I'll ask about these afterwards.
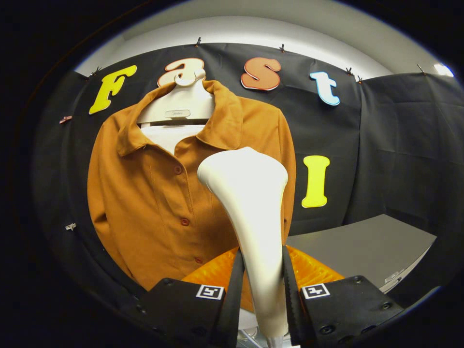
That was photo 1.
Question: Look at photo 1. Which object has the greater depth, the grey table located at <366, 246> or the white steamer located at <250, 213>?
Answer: The grey table.

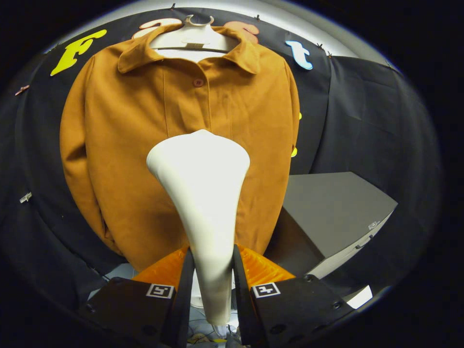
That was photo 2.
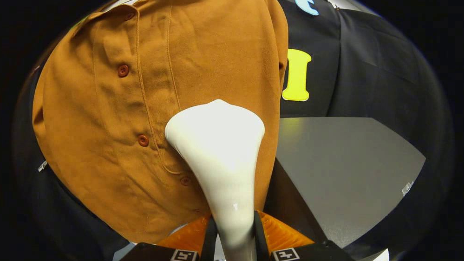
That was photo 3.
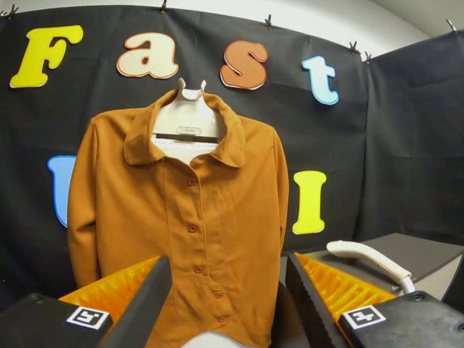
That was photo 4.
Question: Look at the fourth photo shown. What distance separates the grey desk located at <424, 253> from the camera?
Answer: 19.3 inches.

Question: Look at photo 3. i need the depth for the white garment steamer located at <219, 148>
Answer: 5.0 inches.

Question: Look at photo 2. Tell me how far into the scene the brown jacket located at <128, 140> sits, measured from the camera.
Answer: 7.0 inches.

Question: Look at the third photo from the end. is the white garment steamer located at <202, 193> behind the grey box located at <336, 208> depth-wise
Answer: No.

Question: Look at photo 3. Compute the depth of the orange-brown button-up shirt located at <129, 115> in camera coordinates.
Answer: 5.6 inches.

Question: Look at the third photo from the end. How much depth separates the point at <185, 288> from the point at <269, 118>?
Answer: 7.2 inches.

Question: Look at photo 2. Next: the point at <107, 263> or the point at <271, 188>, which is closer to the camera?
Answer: The point at <271, 188>.

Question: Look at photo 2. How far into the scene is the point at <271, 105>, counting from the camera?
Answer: 9.5 inches.

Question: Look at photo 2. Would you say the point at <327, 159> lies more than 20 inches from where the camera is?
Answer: Yes.

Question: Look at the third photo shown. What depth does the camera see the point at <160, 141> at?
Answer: 6.4 inches.

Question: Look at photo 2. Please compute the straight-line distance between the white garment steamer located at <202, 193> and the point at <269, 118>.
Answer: 7.7 inches.

